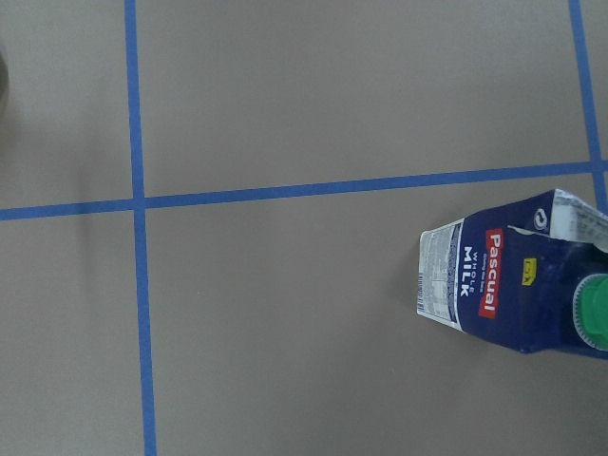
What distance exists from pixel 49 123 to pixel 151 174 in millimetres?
104

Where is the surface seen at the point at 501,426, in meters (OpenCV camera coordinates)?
(0.163, 0.163, 0.366)

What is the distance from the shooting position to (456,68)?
39.1cm

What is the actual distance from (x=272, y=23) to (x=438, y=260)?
0.842 ft

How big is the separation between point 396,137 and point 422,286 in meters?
0.13

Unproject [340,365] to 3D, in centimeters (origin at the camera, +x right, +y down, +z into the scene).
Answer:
(3.0, 11.4, 37.3)

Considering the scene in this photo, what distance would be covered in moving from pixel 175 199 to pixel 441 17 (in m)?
0.29

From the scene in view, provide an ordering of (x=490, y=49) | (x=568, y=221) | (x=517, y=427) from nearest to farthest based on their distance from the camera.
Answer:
(x=568, y=221)
(x=517, y=427)
(x=490, y=49)

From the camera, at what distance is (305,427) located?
1.213 feet

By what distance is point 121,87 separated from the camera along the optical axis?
396 mm

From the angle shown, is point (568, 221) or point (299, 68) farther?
point (299, 68)

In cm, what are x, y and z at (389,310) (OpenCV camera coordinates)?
(7.3, 6.8, 37.6)

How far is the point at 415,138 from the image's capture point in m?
0.39

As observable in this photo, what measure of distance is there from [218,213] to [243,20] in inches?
6.94

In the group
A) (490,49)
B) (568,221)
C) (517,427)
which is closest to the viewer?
(568,221)

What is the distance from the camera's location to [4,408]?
0.38 meters

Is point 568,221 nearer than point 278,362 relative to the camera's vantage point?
Yes

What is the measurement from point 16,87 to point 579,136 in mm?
503

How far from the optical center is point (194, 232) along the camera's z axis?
38.5 centimetres

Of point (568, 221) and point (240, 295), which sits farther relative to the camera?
point (240, 295)

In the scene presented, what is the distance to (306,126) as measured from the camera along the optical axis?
1.278ft

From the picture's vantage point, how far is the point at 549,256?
180 mm

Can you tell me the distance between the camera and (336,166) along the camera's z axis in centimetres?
38.6
